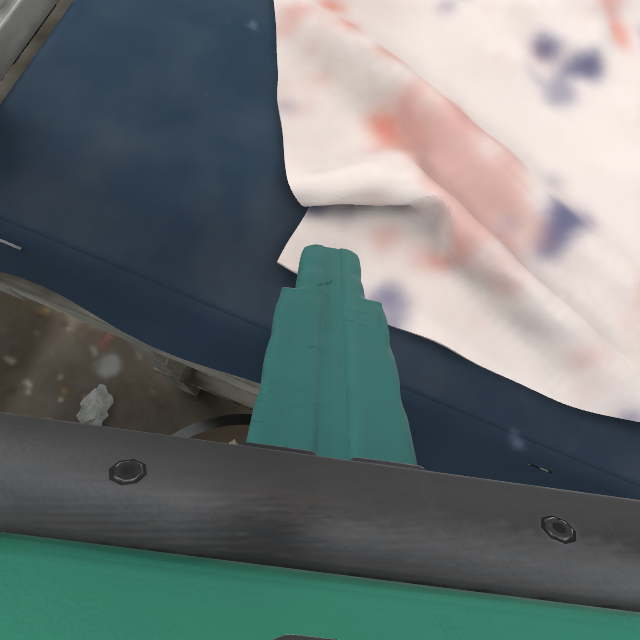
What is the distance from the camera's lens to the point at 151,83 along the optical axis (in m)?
0.274

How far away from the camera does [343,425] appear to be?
106 millimetres

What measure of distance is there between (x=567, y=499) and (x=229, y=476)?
1.95 inches

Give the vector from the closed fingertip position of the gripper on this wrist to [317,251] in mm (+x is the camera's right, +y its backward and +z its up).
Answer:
(-3, 15, 8)

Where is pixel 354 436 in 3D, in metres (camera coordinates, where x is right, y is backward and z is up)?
(0.006, -0.102, -0.022)

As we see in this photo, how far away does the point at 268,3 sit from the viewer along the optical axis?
0.965 ft

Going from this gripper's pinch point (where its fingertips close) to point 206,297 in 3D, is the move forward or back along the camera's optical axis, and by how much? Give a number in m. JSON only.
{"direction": "forward", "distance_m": 0.039}

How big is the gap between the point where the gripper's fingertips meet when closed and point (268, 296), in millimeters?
50

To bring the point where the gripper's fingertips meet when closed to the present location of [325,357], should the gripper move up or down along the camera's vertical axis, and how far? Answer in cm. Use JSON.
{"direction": "down", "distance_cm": 2.6}

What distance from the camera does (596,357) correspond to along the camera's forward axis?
23.7cm

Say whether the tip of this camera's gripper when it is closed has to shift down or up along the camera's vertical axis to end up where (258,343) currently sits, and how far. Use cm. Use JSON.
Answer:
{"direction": "down", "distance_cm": 2.8}

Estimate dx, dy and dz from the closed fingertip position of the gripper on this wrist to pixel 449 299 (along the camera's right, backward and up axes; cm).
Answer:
(5.9, -4.8, -0.7)

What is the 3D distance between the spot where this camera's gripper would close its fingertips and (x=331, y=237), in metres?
0.055

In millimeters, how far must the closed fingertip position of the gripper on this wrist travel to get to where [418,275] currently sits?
67

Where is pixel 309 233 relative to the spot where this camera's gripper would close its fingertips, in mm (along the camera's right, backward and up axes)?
(-7, -47, 24)

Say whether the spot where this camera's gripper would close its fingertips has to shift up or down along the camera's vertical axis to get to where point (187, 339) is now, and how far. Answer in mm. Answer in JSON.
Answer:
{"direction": "down", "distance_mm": 26}

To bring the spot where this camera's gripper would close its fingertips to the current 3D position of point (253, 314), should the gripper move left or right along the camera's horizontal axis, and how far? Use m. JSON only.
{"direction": "left", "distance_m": 0.033}

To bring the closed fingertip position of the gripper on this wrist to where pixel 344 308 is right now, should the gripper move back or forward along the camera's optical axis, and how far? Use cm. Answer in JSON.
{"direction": "back", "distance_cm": 5.5}

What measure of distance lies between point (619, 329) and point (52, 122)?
29.2 centimetres

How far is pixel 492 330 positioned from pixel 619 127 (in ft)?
0.459
